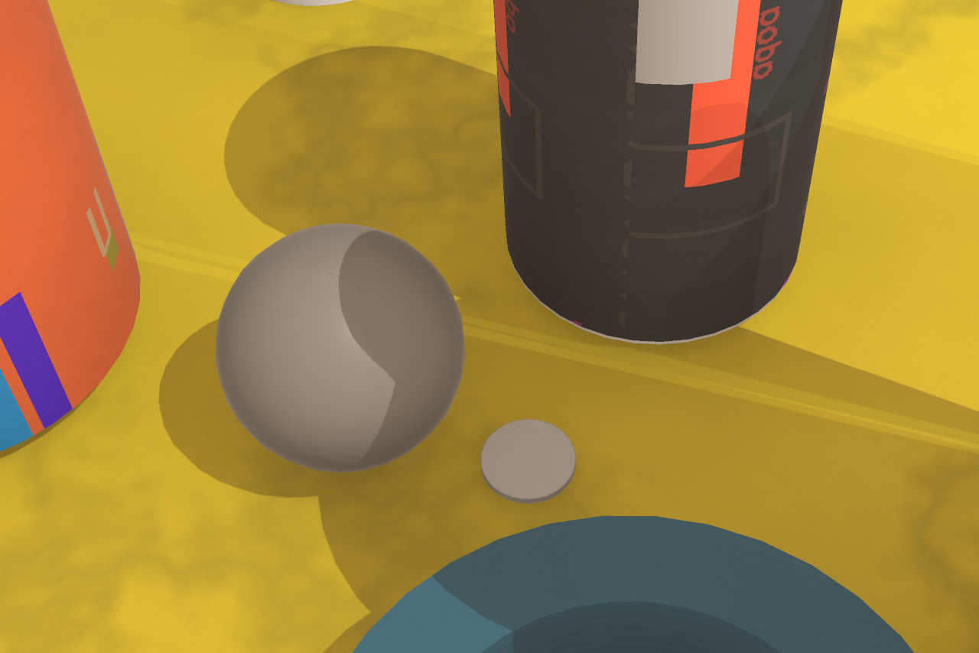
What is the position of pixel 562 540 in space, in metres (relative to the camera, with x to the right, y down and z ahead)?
(0.013, 0.038, 0.268)

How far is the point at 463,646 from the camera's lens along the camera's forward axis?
25.6cm

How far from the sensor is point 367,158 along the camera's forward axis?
0.364m

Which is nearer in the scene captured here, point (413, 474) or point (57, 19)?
point (413, 474)

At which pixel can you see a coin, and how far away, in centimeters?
[528,461], 30.5 centimeters

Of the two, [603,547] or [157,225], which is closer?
[603,547]

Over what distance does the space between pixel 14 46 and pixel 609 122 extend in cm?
10.5

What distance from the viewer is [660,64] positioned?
259 millimetres

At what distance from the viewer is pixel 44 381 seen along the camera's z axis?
302 millimetres

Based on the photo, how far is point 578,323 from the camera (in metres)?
0.322

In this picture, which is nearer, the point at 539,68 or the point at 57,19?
the point at 539,68

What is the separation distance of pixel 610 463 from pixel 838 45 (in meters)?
0.141

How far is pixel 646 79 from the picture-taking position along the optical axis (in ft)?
0.859

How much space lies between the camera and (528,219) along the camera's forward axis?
31.1cm

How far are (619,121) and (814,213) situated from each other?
0.092 metres

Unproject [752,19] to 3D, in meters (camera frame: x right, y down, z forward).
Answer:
(0.044, -0.052, 0.253)

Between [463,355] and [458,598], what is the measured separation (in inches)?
2.08

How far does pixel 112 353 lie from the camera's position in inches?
12.53
